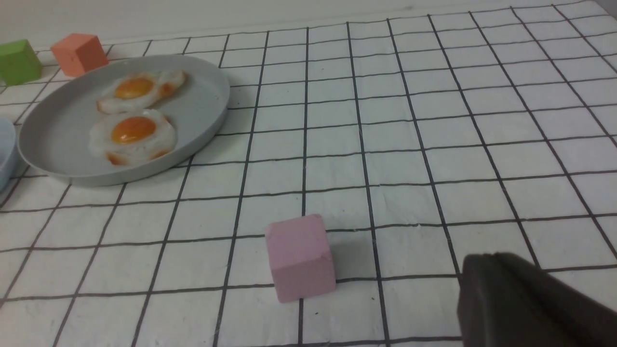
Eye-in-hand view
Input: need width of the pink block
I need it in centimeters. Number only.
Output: 3
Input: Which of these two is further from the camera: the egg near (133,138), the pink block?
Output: egg
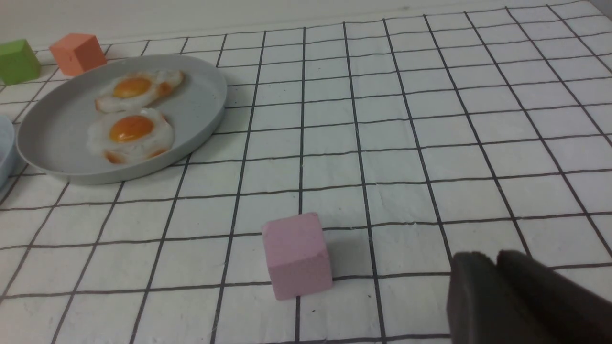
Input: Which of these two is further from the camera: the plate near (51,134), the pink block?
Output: plate
